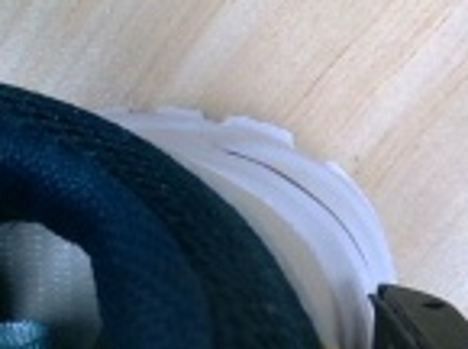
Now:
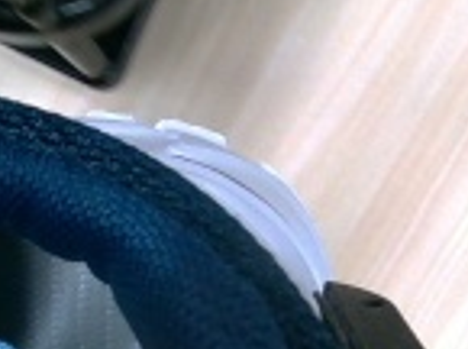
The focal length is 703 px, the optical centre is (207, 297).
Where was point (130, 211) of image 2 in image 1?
moved
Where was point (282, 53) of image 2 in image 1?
out of view
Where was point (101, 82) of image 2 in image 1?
out of view
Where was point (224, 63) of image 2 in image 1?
out of view
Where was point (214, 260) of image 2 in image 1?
moved
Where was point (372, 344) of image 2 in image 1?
on the gripper
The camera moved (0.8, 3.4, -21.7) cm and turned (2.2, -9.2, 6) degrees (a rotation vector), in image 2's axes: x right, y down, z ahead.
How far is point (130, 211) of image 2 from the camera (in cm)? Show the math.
In image 1: it moved, so can't triangulate
Depth by eye ≈ 7.5 cm
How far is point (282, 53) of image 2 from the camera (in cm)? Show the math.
In image 1: out of view, so can't triangulate
Depth by eye ≈ 35.4 cm
